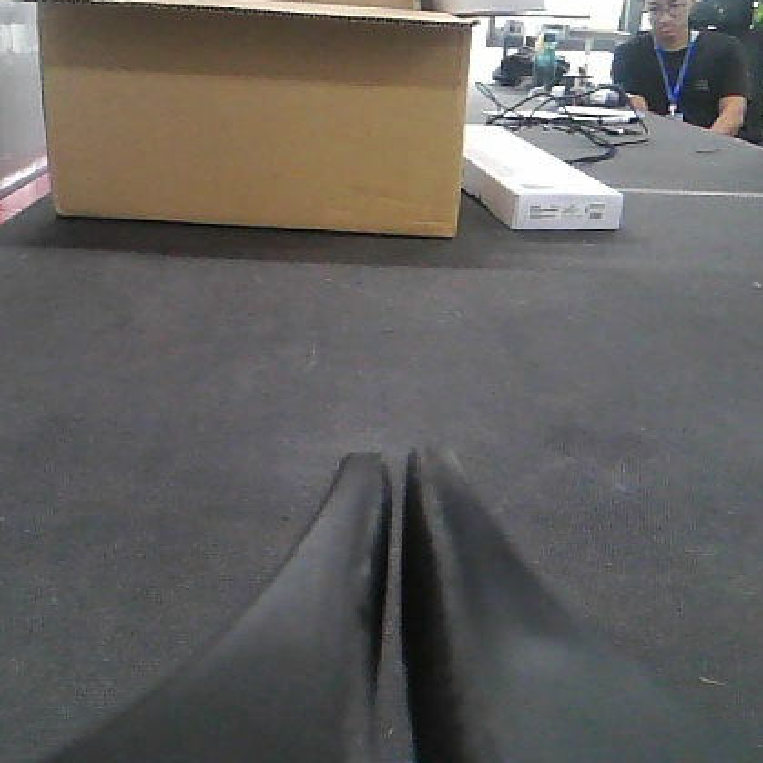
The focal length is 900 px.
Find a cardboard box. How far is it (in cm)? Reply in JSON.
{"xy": [250, 115], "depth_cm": 97.0}
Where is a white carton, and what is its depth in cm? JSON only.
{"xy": [541, 190], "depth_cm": 110.2}
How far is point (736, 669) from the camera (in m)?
0.38
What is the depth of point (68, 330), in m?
0.69
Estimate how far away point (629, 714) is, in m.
0.06
